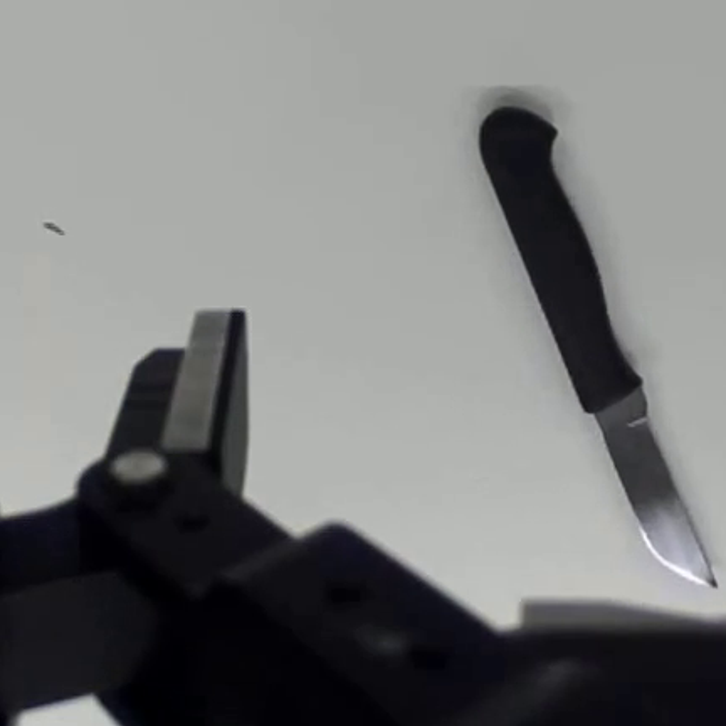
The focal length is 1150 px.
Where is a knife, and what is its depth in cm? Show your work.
Position in the image: (605, 363)
Edges: (504, 103), (670, 568)
Size in the image = sqrt((670 - 504)^2 + (568 - 103)^2) = 494 px
True size: about 16.6 cm
Depth = focal length * true size / size in the image = 1150 * 16.6 / 494 = 38.6 cm
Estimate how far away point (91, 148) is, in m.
0.380
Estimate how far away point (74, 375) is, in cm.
39.6
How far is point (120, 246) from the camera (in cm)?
38.6
